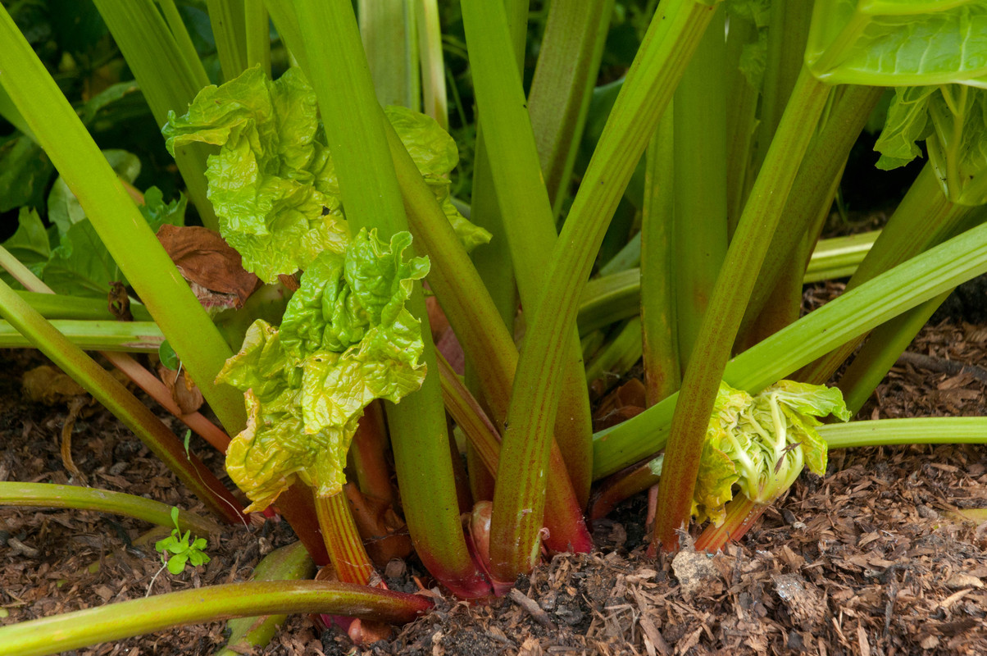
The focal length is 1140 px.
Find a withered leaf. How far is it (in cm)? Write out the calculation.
Position in the image: (207, 261)
Edges: (161, 226), (252, 293)
Span in pixels = √((252 − 161)² + (293 − 226)²) = 113 px
Physical span ≈ 6.5 cm
Distance from the camera = focal length × physical span / span in pixels = 1140 × 6.5 / 113 = 65.6 cm
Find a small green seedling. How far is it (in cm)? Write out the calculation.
Position in the image: (180, 548)
Edges: (172, 507), (193, 566)
Span in pixels = √((193 − 172)² + (566 − 507)²) = 63 px
Physical span ≈ 3.5 cm
Distance from the camera = focal length × physical span / span in pixels = 1140 × 3.5 / 63 = 63.3 cm
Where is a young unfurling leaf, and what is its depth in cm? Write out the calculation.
Position in the image: (325, 366)
Edges: (247, 509), (406, 232)
Span in pixels = √((406 − 247)² + (509 − 232)²) = 319 px
Physical span ≈ 15.4 cm
Distance from the camera = focal length × physical span / span in pixels = 1140 × 15.4 / 319 = 55.0 cm
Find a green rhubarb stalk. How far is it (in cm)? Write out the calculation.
Position in the image: (731, 305)
Edges: (652, 543), (807, 72)
Span in pixels = √((807 − 652)² + (543 − 72)²) = 496 px
Physical span ≈ 23.6 cm
Distance from the camera = focal length × physical span / span in pixels = 1140 × 23.6 / 496 = 54.2 cm
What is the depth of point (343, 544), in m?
0.627
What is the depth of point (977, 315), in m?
0.875
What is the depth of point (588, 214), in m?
0.530
